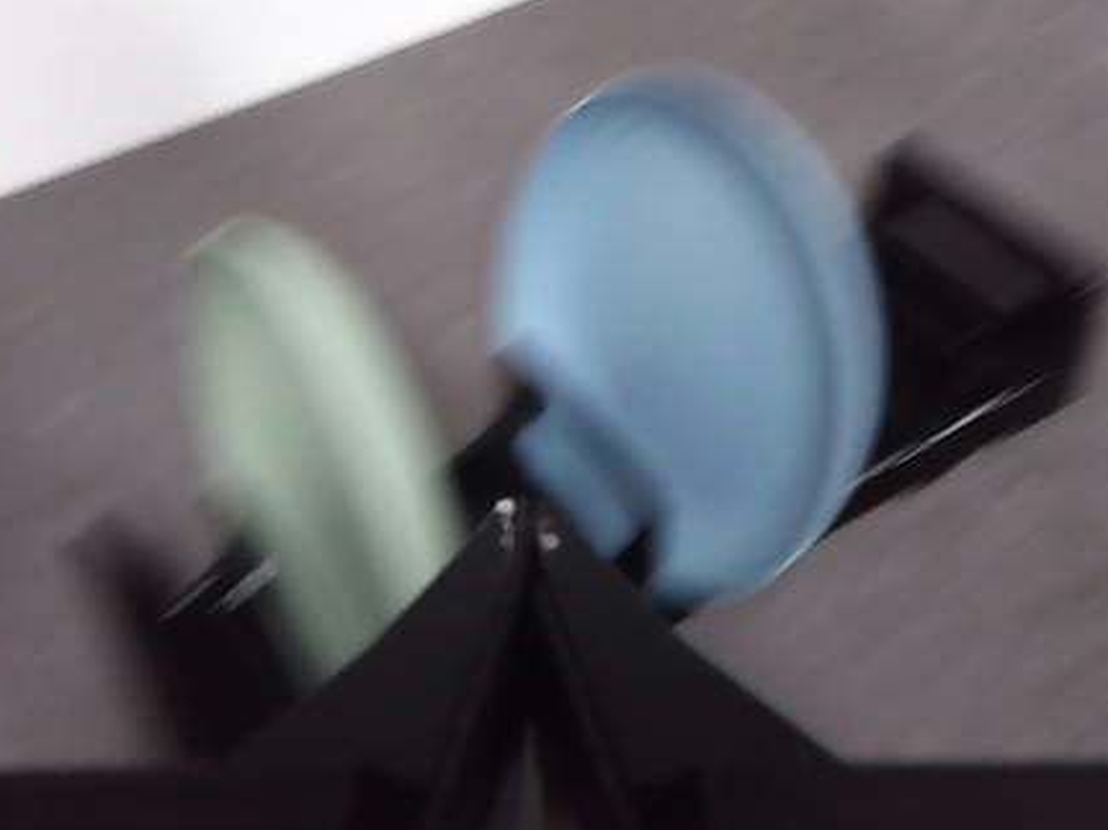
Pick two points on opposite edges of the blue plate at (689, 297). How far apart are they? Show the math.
True size ~ 20.4 cm
Edge pixels: (637, 74), (742, 589)
Size in pixels = sqrt((742 - 637)**2 + (589 - 74)**2) = 526 px
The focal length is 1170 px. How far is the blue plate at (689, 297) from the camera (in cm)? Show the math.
Distance = focal length * true size / size in pixels = 1170 * 20.4 / 526 = 45.4 cm
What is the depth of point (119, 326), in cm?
63.8
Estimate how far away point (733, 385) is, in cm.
45.4
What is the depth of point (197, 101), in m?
0.764
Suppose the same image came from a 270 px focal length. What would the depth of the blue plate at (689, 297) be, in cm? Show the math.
Distance = focal length * true size / size in pixels = 270 * 20.4 / 526 = 10.5 cm
